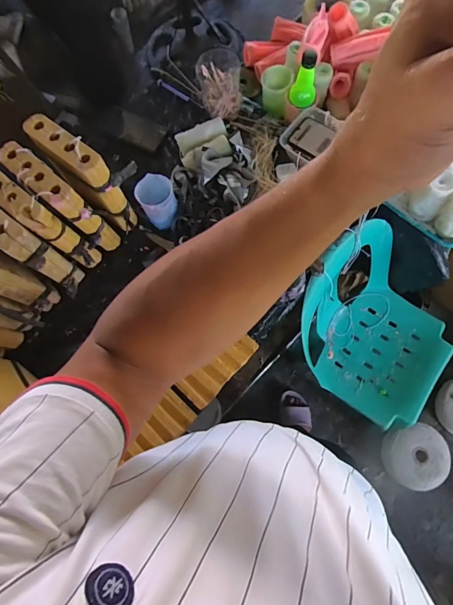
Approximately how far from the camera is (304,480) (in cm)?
31.7

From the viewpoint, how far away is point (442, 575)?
3.891ft

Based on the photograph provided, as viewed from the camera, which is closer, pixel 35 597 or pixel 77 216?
pixel 35 597

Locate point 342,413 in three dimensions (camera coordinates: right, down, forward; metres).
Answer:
(0.423, 0.401, 1.291)

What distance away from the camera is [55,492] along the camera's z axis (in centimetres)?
21.4

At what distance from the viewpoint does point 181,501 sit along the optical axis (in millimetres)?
269

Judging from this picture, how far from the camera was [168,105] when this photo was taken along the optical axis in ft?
2.83

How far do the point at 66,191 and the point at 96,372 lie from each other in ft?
1.39

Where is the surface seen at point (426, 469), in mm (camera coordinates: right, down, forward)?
(659, 546, 1150)

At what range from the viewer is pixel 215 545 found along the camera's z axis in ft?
0.79

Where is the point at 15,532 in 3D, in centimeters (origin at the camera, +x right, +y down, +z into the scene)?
(-10.6, 11.6, 19.5)

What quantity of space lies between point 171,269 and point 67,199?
424 mm

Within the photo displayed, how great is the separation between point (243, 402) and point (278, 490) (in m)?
1.06

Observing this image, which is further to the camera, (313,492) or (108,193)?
(108,193)

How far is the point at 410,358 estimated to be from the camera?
1001mm

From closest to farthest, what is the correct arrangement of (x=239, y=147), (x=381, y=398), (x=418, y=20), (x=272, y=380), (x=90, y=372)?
(x=418, y=20), (x=90, y=372), (x=239, y=147), (x=381, y=398), (x=272, y=380)

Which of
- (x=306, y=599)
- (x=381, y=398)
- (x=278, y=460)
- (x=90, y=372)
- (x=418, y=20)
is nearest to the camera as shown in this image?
(x=418, y=20)

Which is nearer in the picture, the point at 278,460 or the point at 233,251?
the point at 233,251

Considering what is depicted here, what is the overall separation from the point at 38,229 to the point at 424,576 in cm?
156.2

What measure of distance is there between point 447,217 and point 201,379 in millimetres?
582

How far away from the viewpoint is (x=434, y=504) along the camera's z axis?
1.16 m

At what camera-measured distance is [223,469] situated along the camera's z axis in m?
0.32

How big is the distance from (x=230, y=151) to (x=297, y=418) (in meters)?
0.95
